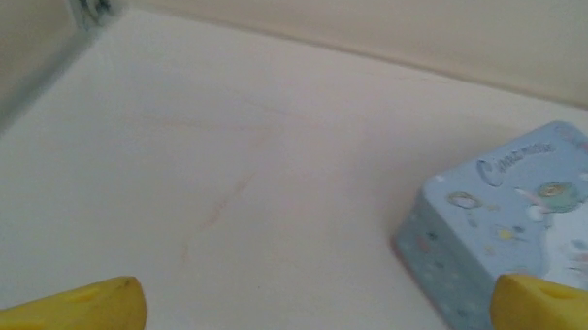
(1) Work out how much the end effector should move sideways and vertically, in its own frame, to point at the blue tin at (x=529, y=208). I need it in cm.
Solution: The gripper should go 14.1 cm to the right and 7.3 cm down.
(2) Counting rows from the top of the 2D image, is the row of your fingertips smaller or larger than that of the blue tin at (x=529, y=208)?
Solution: The row number is larger for the fingertips.
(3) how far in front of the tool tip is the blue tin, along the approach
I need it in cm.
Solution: Approx. 14.1 cm.
